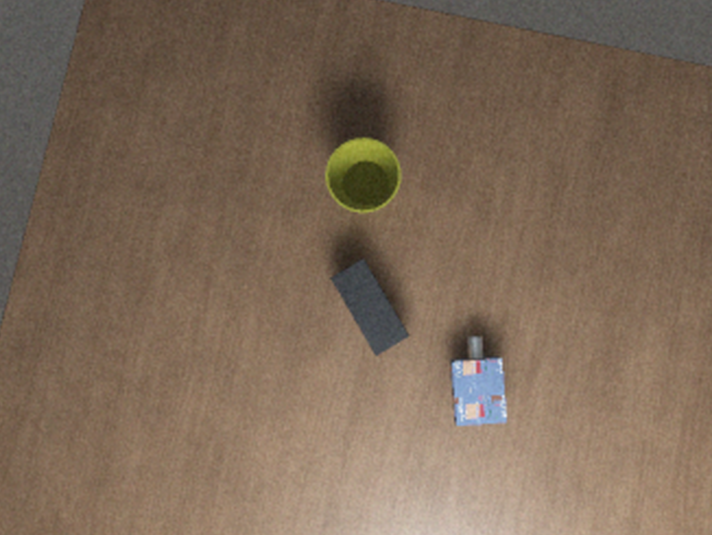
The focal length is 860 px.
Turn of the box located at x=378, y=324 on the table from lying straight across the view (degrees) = 60
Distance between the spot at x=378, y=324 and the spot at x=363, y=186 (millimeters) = 182
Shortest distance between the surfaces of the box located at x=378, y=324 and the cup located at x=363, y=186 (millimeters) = 58
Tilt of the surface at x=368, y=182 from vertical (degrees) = 90
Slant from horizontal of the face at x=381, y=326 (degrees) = 0
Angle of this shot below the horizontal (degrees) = 86
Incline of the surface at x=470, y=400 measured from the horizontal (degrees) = 0
